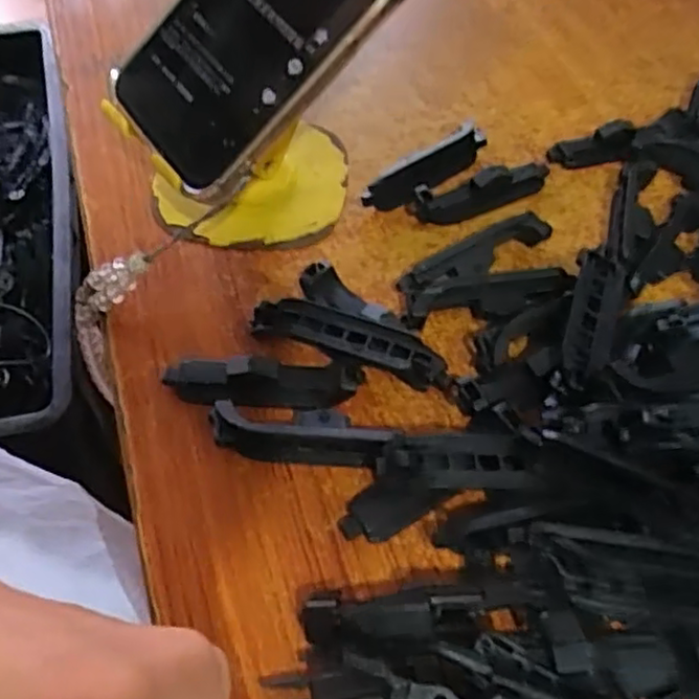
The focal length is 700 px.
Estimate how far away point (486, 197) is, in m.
0.33
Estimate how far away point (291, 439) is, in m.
0.25
